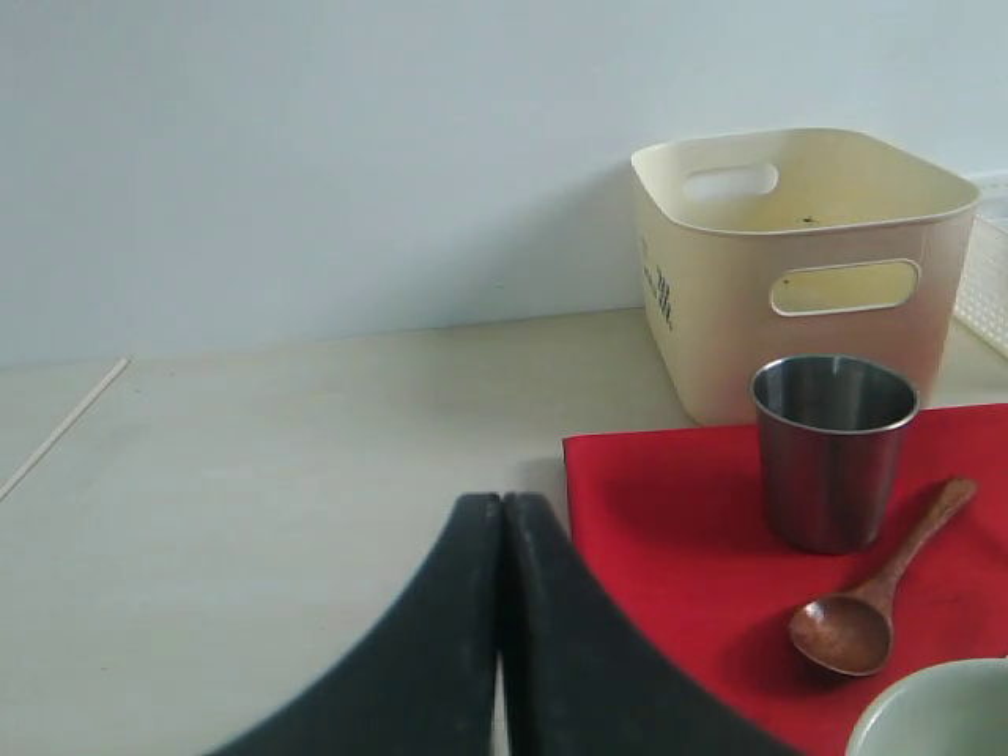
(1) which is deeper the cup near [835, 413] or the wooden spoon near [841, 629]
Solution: cup
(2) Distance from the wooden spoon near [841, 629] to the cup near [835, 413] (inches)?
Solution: 4.4
